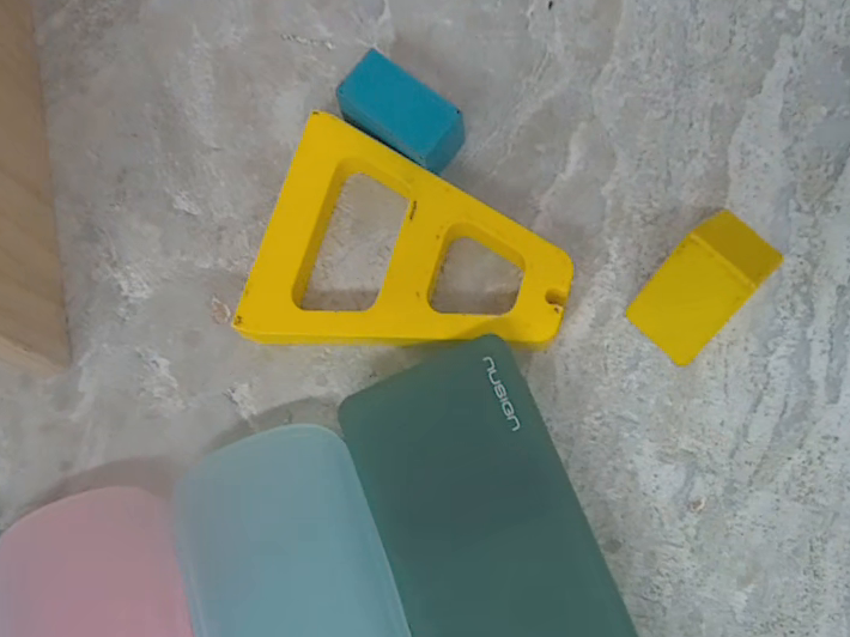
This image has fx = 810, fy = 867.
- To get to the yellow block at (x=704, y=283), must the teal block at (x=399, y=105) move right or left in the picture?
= right
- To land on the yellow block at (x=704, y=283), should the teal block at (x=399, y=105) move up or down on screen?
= down
